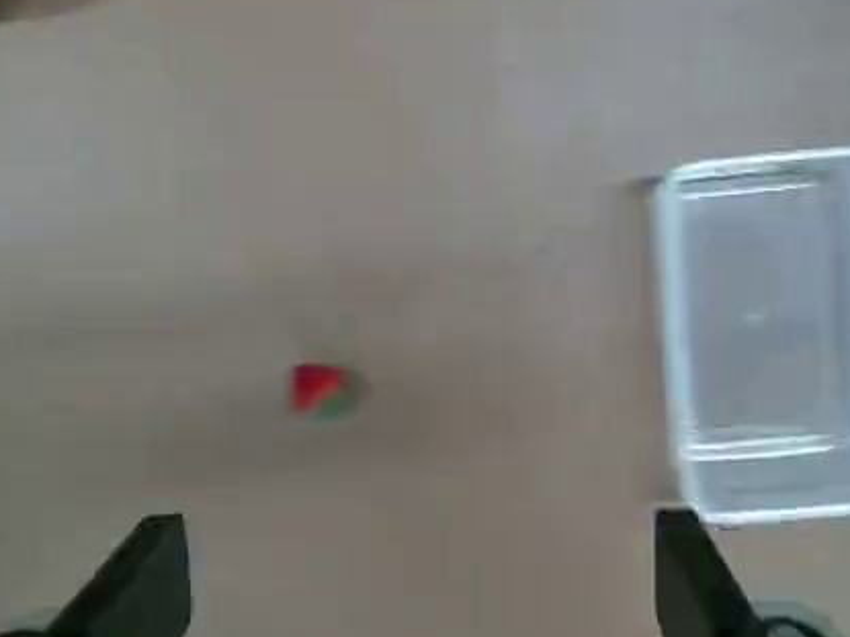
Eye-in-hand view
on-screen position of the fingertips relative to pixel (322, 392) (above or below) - below
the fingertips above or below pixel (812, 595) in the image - above
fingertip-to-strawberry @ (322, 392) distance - 34.1 cm
